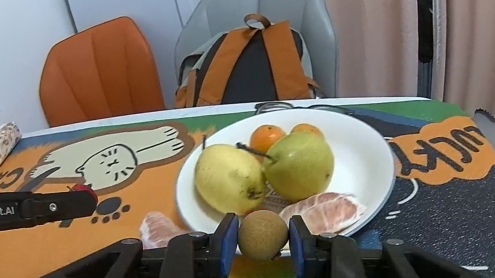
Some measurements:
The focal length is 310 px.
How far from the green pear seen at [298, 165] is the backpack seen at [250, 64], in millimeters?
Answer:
approximately 516 mm
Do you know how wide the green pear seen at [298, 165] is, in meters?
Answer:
approximately 0.06 m
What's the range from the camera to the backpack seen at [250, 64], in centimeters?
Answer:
approximately 71 cm
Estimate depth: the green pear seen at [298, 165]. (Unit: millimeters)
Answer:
approximately 239 mm
